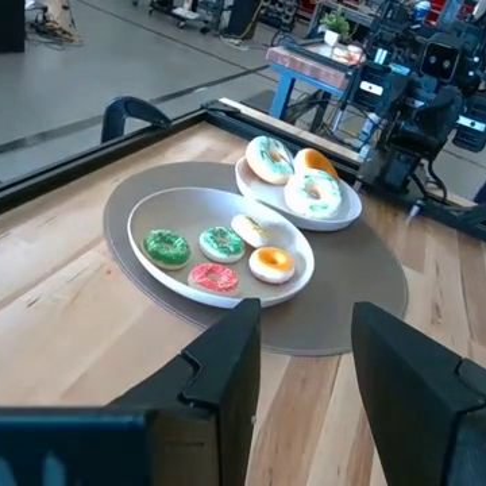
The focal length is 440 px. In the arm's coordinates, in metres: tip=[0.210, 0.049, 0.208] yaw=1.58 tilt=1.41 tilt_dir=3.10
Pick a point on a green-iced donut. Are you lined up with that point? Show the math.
Green-iced donut: pixel (166, 245)
Where the gripper would land, going straight down: below the picture
Gap right in the picture ~ -0.074 m
Gap up in the picture ~ 0.294 m
Picture right, in the arm's axes = (cos(yaw), sin(yaw)) = (cos(1.58), sin(1.58)) = (-0.009, 1.000)
Picture up, in the arm's axes = (-sin(yaw), cos(yaw)) = (-1.000, -0.009)
Move = gap right * picture right + gap up * picture up = -0.074 * (-0.009, 1.000) + 0.294 * (-1.000, -0.009) = (-0.293, -0.077) m
Goal = tip + move = (0.210, 0.049) + (-0.293, -0.077) = (-0.083, -0.028) m
Length of the move = sqrt((-0.293)**2 + (-0.077)**2) = 0.303 m
Lined up (within 0.02 m)? 0.303 >= 0.02, so no
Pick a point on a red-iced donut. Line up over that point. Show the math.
Red-iced donut: pixel (213, 278)
Where the gripper would land, going straight down: below the picture
Gap right in the picture ~ -0.022 m
Gap up in the picture ~ 0.262 m
Picture right, in the arm's axes = (cos(yaw), sin(yaw)) = (cos(1.58), sin(1.58)) = (-0.009, 1.000)
Picture up, in the arm's axes = (-sin(yaw), cos(yaw)) = (-1.000, -0.009)
Move = gap right * picture right + gap up * picture up = -0.022 * (-0.009, 1.000) + 0.262 * (-1.000, -0.009) = (-0.262, -0.024) m
Goal = tip + move = (0.210, 0.049) + (-0.262, -0.024) = (-0.052, 0.025) m
Length of the move = sqrt((-0.262)**2 + (-0.024)**2) = 0.263 m
Lined up before the move (within 0.02 m)? 0.263 >= 0.02, so no
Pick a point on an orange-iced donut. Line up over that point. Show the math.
Orange-iced donut: pixel (270, 262)
Where the gripper would land, going straight down: below the picture
Gap right in the picture ~ 0.034 m
Gap up in the picture ~ 0.316 m
Picture right, in the arm's axes = (cos(yaw), sin(yaw)) = (cos(1.58), sin(1.58)) = (-0.009, 1.000)
Picture up, in the arm's axes = (-sin(yaw), cos(yaw)) = (-1.000, -0.009)
Move = gap right * picture right + gap up * picture up = 0.034 * (-0.009, 1.000) + 0.316 * (-1.000, -0.009) = (-0.316, 0.031) m
Goal = tip + move = (0.210, 0.049) + (-0.316, 0.031) = (-0.106, 0.080) m
Length of the move = sqrt((-0.316)**2 + 0.031**2) = 0.318 m
Lined up before the move (within 0.02 m)? 0.318 >= 0.02, so no
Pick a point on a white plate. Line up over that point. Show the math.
White plate: pixel (186, 209)
Where the gripper would land, going straight down: below the picture
Gap right in the picture ~ -0.070 m
Gap up in the picture ~ 0.385 m
Picture right, in the arm's axes = (cos(yaw), sin(yaw)) = (cos(1.58), sin(1.58)) = (-0.009, 1.000)
Picture up, in the arm's axes = (-sin(yaw), cos(yaw)) = (-1.000, -0.009)
Move = gap right * picture right + gap up * picture up = -0.070 * (-0.009, 1.000) + 0.385 * (-1.000, -0.009) = (-0.384, -0.073) m
Goal = tip + move = (0.210, 0.049) + (-0.384, -0.073) = (-0.174, -0.024) m
Length of the move = sqrt((-0.384)**2 + (-0.073)**2) = 0.391 m
Lined up before the move (within 0.02 m)? 0.391 >= 0.02, so no
